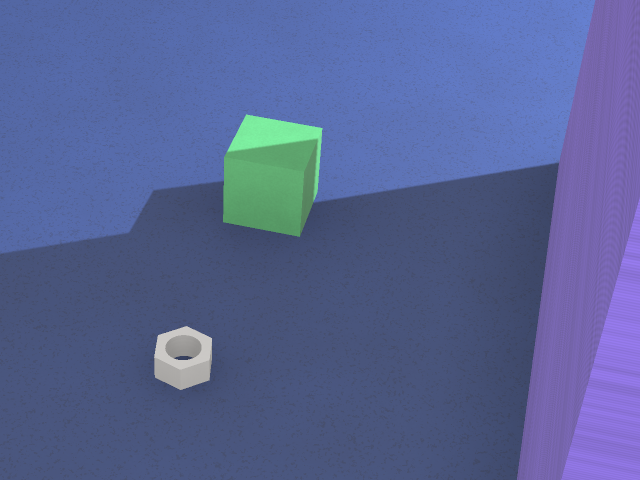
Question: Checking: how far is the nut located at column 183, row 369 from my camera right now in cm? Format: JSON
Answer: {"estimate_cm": 42.5}

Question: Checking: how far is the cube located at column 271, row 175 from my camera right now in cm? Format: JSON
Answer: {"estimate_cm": 48.7}

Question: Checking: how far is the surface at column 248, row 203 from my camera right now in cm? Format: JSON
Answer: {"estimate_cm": 49.8}

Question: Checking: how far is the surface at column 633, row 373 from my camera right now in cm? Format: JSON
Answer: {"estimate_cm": 22.8}

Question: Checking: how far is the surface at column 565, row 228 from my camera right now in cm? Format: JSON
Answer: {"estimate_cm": 40.5}

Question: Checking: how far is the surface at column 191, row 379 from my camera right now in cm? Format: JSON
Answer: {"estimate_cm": 43.0}

